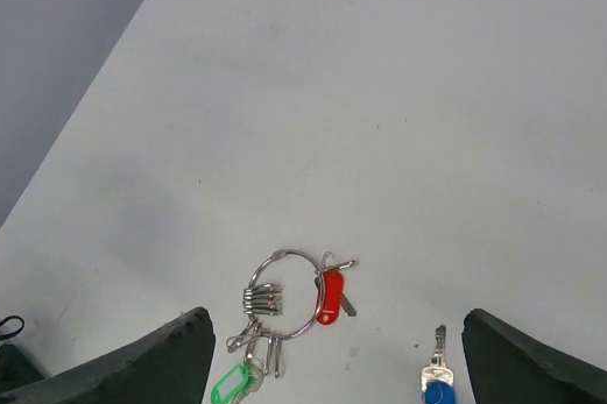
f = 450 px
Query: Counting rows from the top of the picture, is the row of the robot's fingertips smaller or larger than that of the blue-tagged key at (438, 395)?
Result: Smaller
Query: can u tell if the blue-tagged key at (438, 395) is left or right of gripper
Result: Right
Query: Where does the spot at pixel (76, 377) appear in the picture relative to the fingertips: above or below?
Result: Below
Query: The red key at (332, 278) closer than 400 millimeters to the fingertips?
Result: Yes
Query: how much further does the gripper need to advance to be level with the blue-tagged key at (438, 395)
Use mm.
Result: Roughly 58 millimeters
